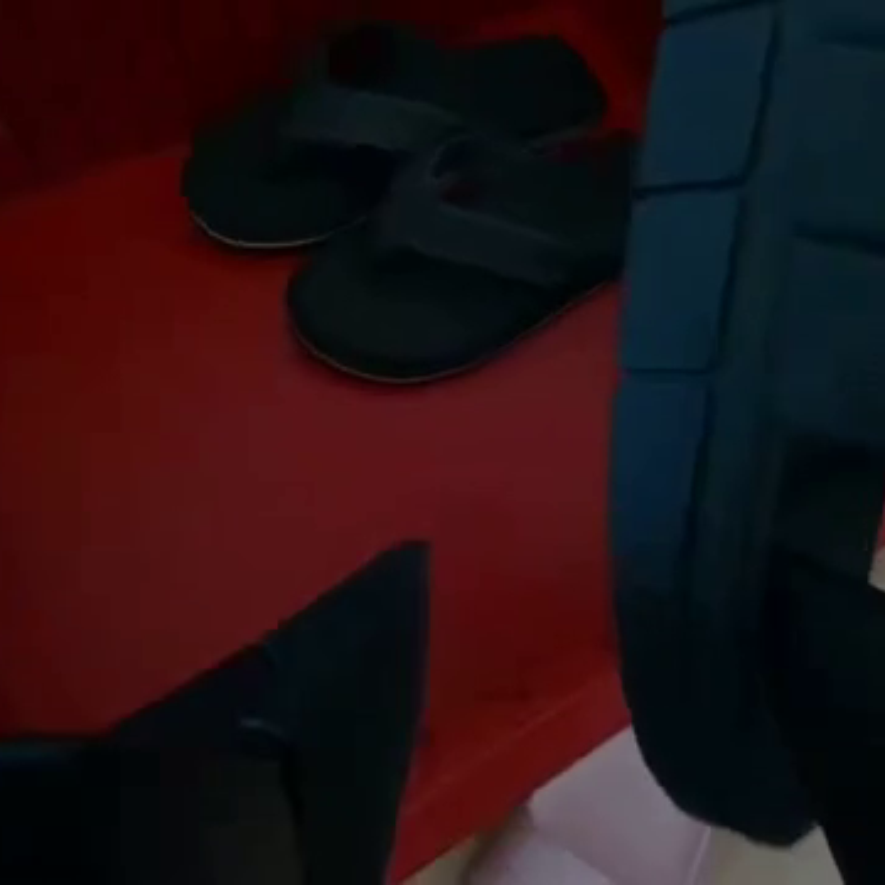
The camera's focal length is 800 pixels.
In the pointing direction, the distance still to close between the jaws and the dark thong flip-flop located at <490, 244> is 37.4cm.
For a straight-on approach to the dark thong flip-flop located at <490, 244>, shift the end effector 2.8cm to the left and 1.0cm up.
